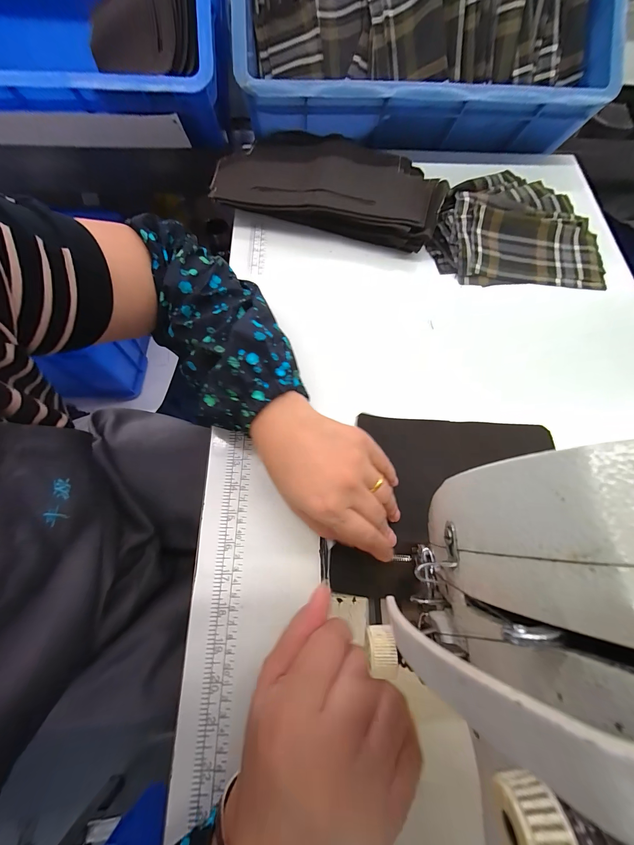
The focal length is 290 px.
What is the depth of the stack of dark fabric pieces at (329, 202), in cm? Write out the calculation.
Edge pixels: (217, 162), (437, 219)
Actual span ≈ 32.2 cm
Span in pixels = √((437 − 217)² + (219 − 162)²) = 227 px
Distance = focal length × actual span / span in pixels = 290 × 32.2 / 227 = 41.1 cm
